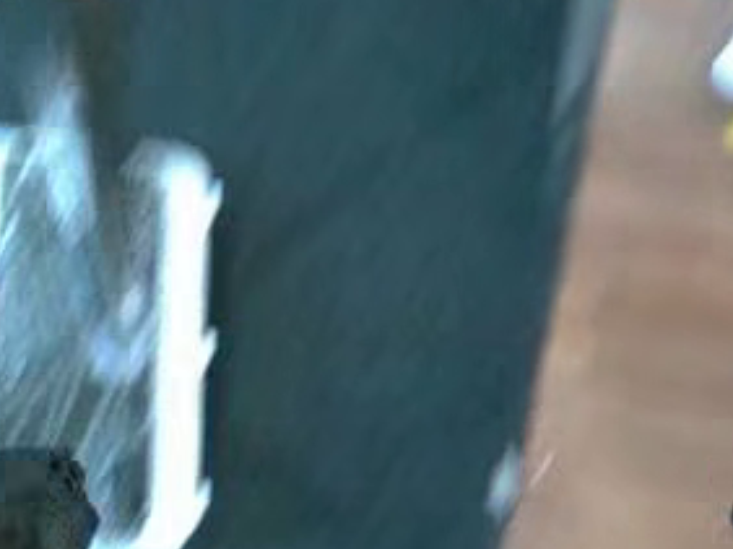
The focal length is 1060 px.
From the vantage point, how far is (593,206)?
2.551ft

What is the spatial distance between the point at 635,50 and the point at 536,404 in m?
0.277

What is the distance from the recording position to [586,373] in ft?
2.457

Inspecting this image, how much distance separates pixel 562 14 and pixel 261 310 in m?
0.314

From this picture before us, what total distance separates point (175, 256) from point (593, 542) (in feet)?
1.124

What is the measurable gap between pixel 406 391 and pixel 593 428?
0.449ft

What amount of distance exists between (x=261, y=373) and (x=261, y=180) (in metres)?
0.129

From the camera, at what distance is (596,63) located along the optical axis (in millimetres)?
800

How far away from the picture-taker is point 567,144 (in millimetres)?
778

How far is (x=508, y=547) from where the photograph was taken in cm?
70.9

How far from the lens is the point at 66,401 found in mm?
582

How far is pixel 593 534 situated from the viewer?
0.724 meters

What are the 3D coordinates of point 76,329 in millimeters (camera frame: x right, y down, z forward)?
(-163, 31, 588)

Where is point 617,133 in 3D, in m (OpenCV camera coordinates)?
(0.181, -0.100, 0.795)

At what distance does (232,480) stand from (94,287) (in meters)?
0.165

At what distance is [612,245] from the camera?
2.545ft

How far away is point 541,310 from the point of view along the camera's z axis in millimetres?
745

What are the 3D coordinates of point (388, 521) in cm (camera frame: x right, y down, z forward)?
(1.5, 16.3, 69.4)
